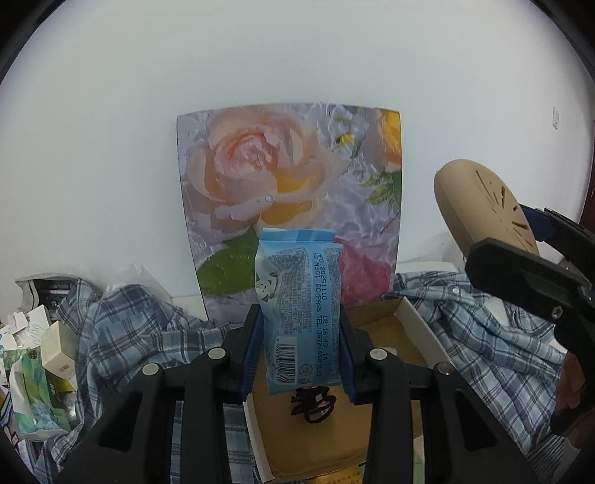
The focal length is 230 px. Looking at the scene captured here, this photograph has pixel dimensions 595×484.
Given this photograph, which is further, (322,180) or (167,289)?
(167,289)

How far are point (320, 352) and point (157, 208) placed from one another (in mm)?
302

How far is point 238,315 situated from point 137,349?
160mm

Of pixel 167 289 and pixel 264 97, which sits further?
pixel 167 289

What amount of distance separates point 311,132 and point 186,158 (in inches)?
6.14

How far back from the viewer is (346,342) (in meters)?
0.084

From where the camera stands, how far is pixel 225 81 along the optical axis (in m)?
0.215

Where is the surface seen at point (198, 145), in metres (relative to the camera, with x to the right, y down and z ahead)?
(-0.119, -0.127, 0.235)

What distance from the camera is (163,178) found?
0.853ft

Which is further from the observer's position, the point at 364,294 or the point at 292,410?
the point at 364,294

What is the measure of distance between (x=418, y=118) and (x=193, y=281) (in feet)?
1.522

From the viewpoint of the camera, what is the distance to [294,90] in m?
0.240

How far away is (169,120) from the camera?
0.223 metres

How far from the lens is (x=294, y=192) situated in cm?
27.4

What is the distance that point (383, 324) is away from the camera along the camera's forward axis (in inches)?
12.29

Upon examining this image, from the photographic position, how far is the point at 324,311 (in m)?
0.090

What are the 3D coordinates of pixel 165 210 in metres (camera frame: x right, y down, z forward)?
(-0.189, -0.058, 0.283)
